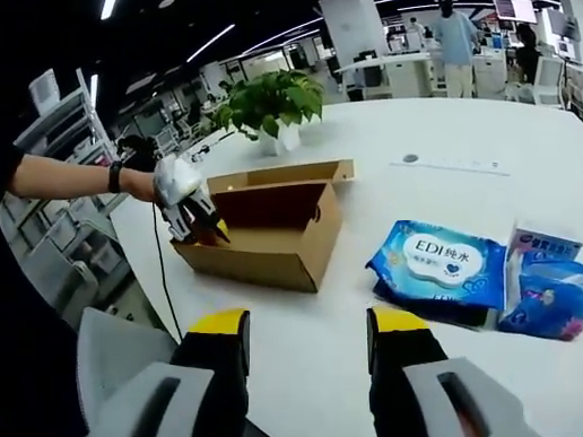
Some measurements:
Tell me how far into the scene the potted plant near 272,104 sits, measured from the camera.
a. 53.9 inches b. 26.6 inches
b
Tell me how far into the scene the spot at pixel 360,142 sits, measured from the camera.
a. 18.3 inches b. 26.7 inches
b
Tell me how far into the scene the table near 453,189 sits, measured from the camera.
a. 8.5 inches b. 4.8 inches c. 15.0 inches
c
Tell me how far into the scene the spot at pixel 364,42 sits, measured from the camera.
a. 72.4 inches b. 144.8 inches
b
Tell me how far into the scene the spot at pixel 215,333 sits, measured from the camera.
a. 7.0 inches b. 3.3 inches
b
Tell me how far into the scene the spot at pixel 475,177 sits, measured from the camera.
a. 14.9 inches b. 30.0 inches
a
